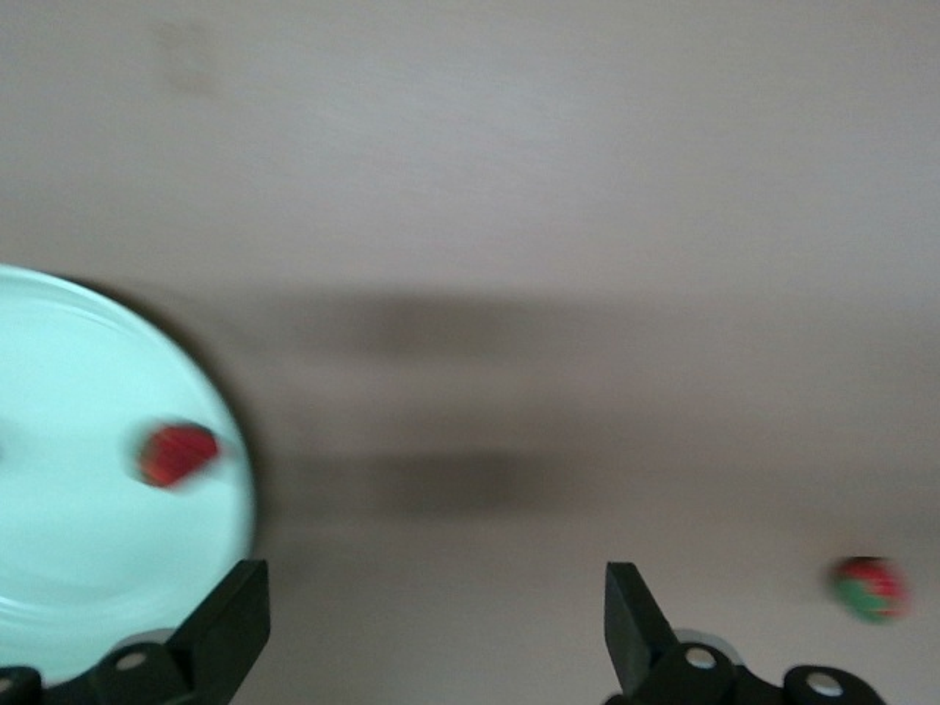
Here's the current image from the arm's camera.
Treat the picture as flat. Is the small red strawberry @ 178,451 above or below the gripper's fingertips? Above
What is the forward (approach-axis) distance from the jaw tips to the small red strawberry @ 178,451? 0.090 m
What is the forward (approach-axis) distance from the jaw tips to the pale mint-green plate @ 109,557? 0.115 m
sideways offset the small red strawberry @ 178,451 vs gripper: Left by 0.122 m
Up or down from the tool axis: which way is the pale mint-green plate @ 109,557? Down
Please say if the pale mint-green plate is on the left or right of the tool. Left
